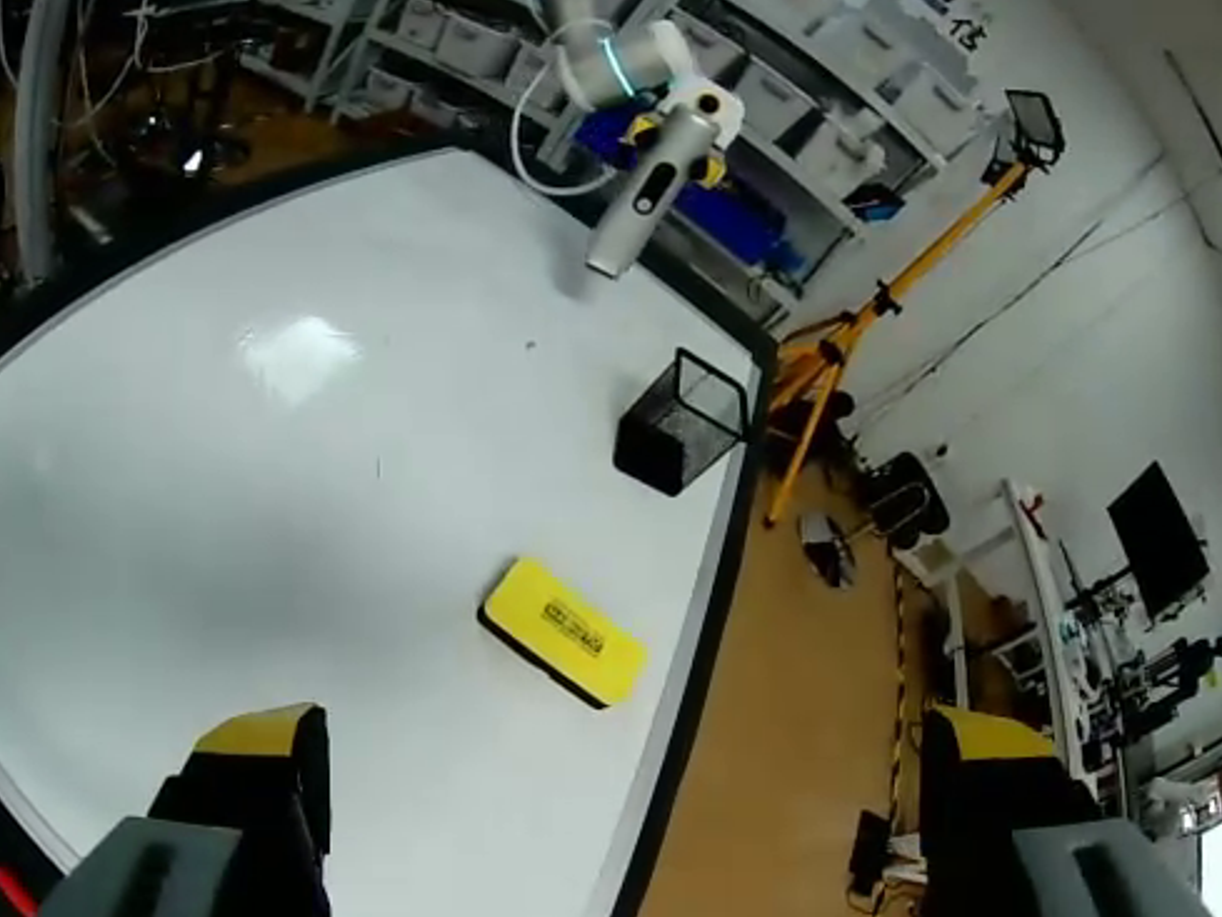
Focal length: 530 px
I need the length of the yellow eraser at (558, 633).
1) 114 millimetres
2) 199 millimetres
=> 1
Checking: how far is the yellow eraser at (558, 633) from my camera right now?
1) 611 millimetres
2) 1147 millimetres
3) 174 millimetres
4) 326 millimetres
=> 4
